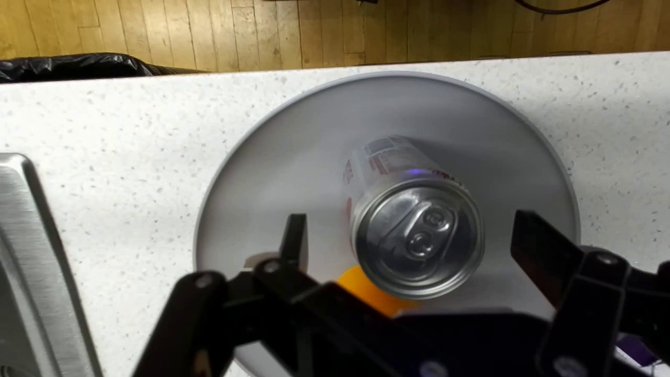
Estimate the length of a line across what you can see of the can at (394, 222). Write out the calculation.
Real size ≈ 5.2 cm
Endpoints: (350, 243), (467, 190)
Size in the image = √((467 - 350)² + (243 - 190)²) = 128 px
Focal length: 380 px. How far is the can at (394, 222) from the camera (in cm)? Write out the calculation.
Distance from the camera = focal length × real size / size in the image = 380 × 5.2 / 128 = 15.4 cm
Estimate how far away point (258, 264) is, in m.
0.12
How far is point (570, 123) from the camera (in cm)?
25.5
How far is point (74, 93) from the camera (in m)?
0.24
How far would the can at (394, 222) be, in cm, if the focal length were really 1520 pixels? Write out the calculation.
Distance from the camera = focal length × real size / size in the image = 1520 × 5.2 / 128 = 61.8 cm
